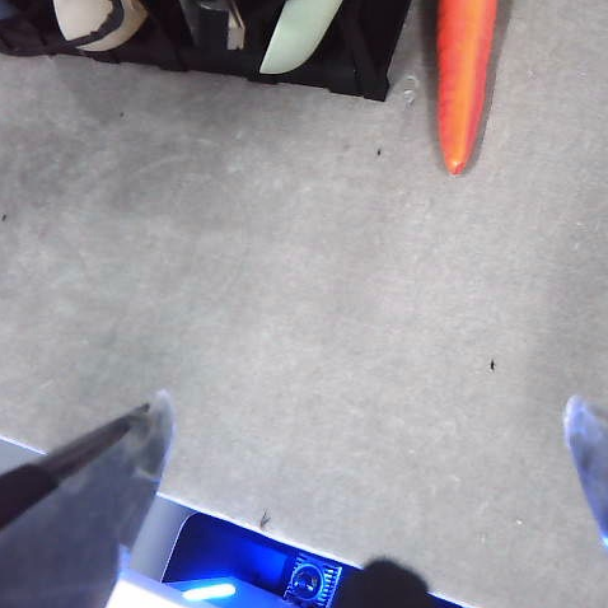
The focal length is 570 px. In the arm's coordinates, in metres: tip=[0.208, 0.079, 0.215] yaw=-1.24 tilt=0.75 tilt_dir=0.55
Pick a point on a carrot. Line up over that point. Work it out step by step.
Carrot: pixel (462, 76)
Going straight down, the gripper lands at: (441, 475)
Error right in the picture ≈ 0.022 m
Error up in the picture ≈ 0.241 m
Picture right, in the arm's axes = (cos(yaw), sin(yaw)) = (cos(-1.24), sin(-1.24)) = (0.325, -0.946)
Picture up, in the arm's axes = (-sin(yaw), cos(yaw)) = (0.946, 0.325)
Move = error right · picture right + error up · picture up = 0.022 · (0.325, -0.946) + 0.241 · (0.946, 0.325) = (0.235, 0.058) m
New position = tip + move = (0.208, 0.079) + (0.235, 0.058) = (0.443, 0.137) m
Distance to move = √(0.235² + 0.058²) = 0.242 m
Lined up before the move (within 0.02 m)? 0.242 ≥ 0.02, so no
